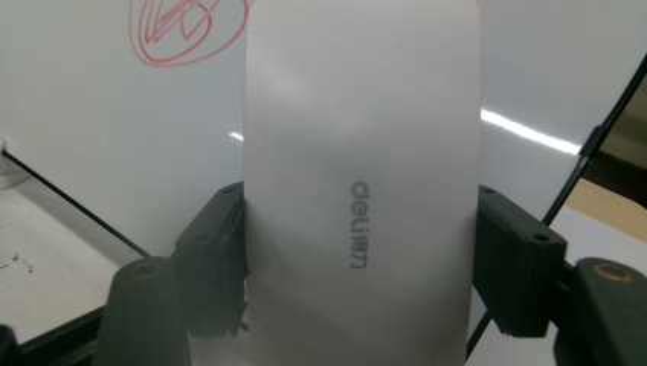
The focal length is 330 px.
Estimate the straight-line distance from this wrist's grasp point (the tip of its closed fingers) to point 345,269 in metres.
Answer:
0.032

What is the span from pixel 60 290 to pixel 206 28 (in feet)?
0.524

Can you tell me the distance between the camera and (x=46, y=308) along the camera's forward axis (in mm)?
170

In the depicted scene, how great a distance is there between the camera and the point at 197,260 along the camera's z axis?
6.8 centimetres

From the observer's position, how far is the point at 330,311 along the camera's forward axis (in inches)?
3.37

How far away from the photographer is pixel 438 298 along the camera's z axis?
8.5 centimetres

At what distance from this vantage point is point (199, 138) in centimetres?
16.3

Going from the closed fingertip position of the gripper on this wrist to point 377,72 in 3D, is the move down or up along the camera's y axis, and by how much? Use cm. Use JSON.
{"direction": "up", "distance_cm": 3.3}

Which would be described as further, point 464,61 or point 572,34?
point 572,34

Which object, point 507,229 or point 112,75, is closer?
point 507,229

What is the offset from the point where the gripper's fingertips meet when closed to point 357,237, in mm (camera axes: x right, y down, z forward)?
(0, 7, -29)

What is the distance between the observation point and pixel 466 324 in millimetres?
88

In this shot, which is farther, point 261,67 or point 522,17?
point 522,17

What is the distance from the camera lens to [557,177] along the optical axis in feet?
0.411

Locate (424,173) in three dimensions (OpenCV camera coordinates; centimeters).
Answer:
(2.5, -0.2, 8.1)

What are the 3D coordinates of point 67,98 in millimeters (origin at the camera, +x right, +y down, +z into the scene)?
(-144, -48, 186)

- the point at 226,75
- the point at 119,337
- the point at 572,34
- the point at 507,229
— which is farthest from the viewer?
the point at 226,75

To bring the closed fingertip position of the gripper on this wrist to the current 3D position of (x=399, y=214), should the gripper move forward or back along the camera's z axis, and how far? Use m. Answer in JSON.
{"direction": "back", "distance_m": 0.030}

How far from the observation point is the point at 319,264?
0.277ft

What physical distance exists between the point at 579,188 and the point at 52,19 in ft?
1.619

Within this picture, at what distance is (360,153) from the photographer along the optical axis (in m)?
0.081

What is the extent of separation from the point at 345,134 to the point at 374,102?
0.034 feet

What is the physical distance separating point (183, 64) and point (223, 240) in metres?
0.130

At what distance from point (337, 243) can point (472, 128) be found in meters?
0.043

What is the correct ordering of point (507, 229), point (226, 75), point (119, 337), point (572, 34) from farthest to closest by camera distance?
point (226, 75) → point (572, 34) → point (507, 229) → point (119, 337)

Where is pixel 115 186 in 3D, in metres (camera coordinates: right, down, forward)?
(-0.111, 0.002, 0.176)

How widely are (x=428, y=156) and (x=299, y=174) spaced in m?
0.032
